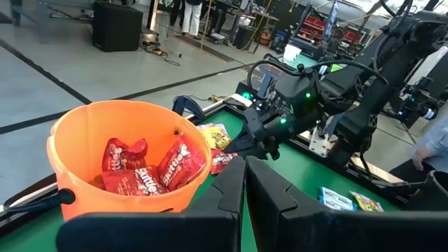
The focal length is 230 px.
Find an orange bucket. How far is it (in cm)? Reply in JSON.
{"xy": [127, 120], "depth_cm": 33.0}
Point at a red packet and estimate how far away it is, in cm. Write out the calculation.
Position in the image: (123, 157)
Opposite edges: (103, 154), (145, 154)
Span in pixels = 145 − 103 = 42 px
Physical span ≈ 5.9 cm
Depth = focal length × physical span ÷ span in pixels = 230 × 5.9 ÷ 42 = 32.3 cm
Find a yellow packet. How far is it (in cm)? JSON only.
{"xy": [218, 139], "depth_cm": 53.9}
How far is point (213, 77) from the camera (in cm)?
365.1
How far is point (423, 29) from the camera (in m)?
0.42
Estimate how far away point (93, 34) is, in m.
3.09
